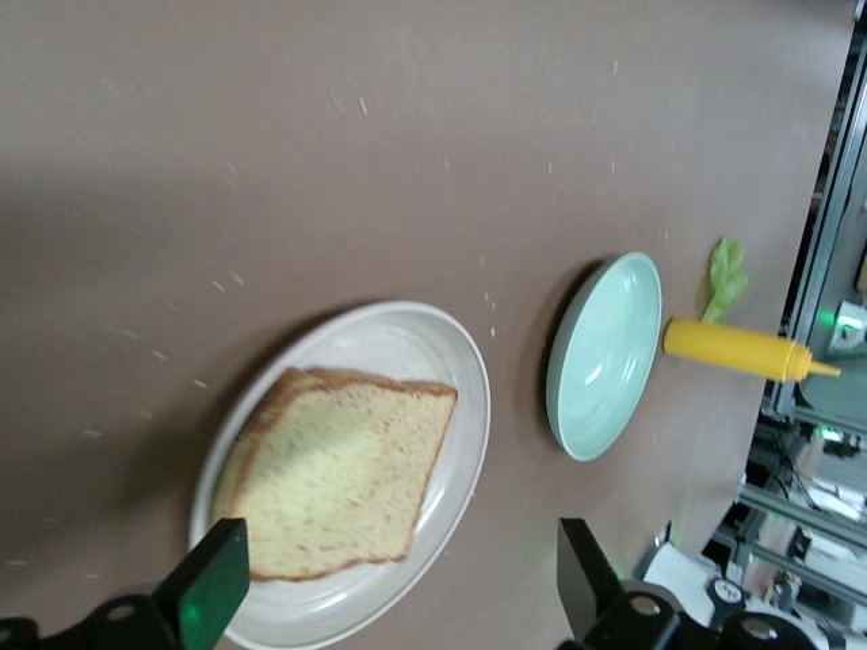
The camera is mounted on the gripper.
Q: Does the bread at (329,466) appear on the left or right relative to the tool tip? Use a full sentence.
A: For alignment with the bread at (329,466), the direction of travel is left.
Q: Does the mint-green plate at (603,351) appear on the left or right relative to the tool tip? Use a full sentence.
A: For alignment with the mint-green plate at (603,351), the direction of travel is right.
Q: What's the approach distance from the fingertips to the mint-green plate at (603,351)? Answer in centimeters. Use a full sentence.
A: Measured along the approach axis, the fingertips are short of the mint-green plate at (603,351) by 36.4 centimeters.
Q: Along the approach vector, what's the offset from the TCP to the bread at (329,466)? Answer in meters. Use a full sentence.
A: The along-axis distance from the fingertips to the bread at (329,466) works out to 0.101 meters.
